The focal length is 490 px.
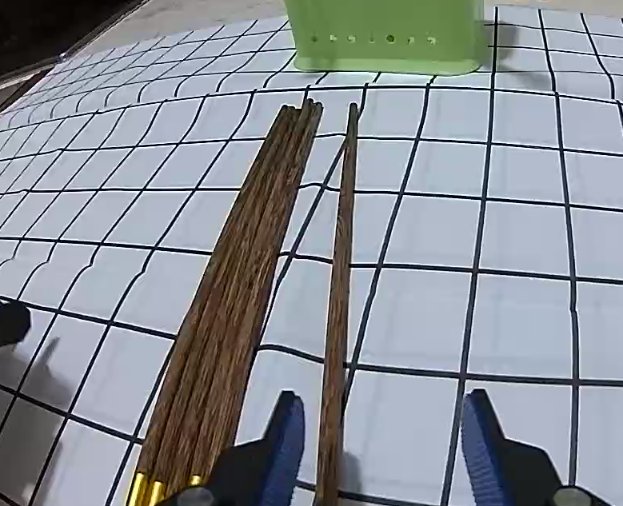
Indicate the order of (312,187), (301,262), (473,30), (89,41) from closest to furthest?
(301,262)
(312,187)
(473,30)
(89,41)

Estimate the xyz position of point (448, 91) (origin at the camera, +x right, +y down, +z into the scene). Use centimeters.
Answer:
(8.4, -10.3, 29.1)

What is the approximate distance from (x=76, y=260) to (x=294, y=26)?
0.221 metres

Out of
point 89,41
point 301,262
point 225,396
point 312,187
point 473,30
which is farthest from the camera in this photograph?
point 89,41

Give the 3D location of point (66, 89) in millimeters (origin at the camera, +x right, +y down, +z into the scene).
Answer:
(-271, -178, 471)

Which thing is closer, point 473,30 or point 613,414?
point 613,414

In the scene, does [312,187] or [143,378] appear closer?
[143,378]

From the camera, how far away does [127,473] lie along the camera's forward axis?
164 millimetres

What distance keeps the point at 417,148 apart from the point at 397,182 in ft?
0.100

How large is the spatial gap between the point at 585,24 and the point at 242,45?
1.007ft

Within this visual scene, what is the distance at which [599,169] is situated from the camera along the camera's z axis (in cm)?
21.7

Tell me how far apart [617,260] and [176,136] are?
0.281 m

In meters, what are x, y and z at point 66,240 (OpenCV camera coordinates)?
(-0.149, -0.010, 0.273)

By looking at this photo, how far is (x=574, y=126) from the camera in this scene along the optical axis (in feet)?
0.801

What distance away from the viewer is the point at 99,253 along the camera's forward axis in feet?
0.839

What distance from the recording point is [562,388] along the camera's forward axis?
14.7 cm

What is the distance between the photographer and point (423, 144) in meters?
0.259

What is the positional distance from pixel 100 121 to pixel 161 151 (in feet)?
0.352

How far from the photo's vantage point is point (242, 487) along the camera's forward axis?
81 mm

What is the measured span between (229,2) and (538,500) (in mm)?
636

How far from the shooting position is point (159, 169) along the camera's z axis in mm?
302

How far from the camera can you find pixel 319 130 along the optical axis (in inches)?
11.35

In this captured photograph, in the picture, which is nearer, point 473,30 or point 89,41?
point 473,30
